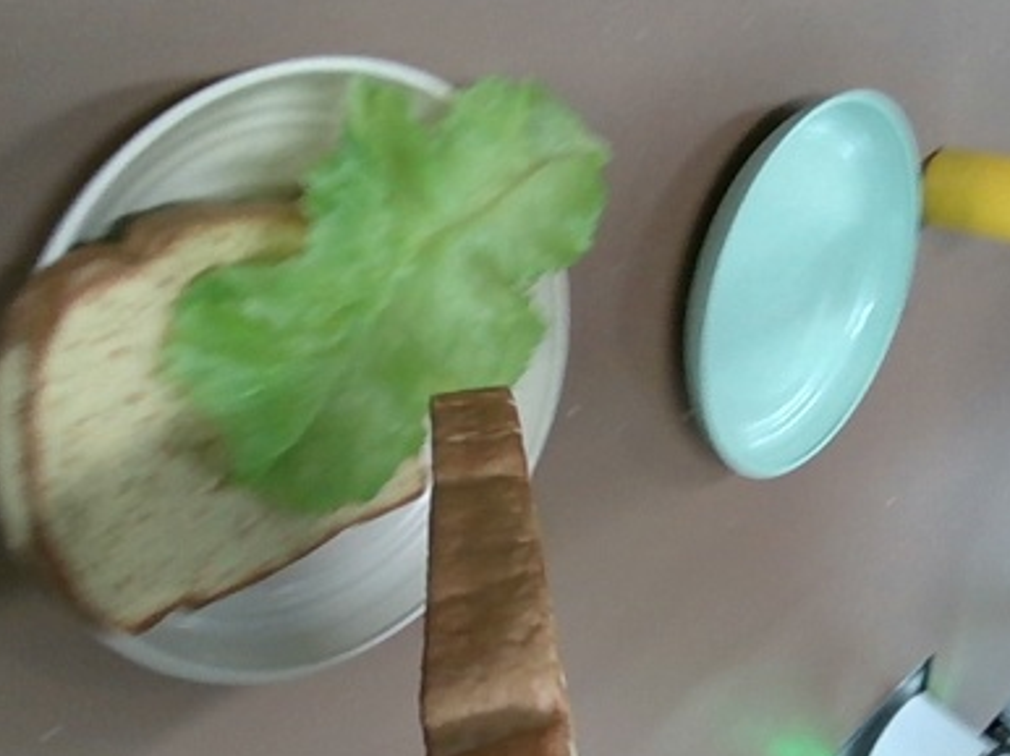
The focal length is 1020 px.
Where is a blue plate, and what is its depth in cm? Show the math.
Location: (807, 260)
Opposite edges: (753, 474), (848, 93)
Span in the image = √((848 - 753)² + (474 - 93)²) = 393 px
Physical span ≈ 19.6 cm
Depth = focal length × physical span / span in the image = 1020 × 19.6 / 393 = 50.9 cm
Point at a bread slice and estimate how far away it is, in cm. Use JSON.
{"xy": [113, 490], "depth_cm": 25.9}
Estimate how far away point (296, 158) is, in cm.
30.5
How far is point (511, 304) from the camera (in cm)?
33.4
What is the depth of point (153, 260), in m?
0.251
